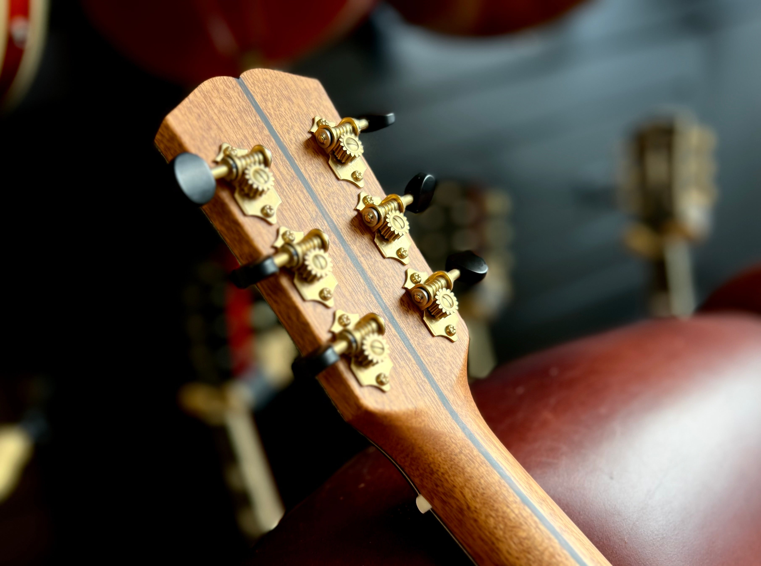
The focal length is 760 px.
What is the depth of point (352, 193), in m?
0.343
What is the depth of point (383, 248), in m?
0.339
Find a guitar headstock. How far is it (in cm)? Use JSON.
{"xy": [329, 206], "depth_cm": 33.2}
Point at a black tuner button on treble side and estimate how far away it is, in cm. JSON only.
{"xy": [193, 178], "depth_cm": 27.5}
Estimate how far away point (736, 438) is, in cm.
37.8
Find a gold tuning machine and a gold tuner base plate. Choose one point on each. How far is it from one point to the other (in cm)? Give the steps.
Gold tuning machine: pixel (234, 172), depth ≈ 29.2 cm
Gold tuner base plate: pixel (355, 367), depth ≈ 30.2 cm
Gap in the image plane ≈ 8.9 cm
Depth gap = 30.2 − 29.2 = 1.0 cm
Total distance = √(gap in the image plane² + depth gap²) = √(8.9² + 1.0²) = 9.0 cm
